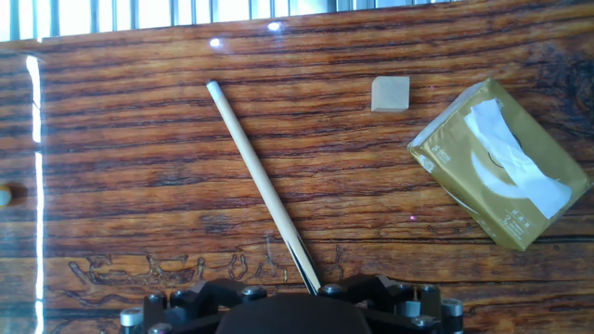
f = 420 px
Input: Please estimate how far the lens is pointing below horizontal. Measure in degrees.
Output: 90
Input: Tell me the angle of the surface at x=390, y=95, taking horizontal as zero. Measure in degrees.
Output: 1
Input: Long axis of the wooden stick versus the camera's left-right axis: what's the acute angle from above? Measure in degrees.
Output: 63
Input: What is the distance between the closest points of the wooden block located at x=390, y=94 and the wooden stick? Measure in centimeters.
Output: 12.2
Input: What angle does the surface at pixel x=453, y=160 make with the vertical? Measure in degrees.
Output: 85
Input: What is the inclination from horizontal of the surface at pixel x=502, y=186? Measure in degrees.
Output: 33
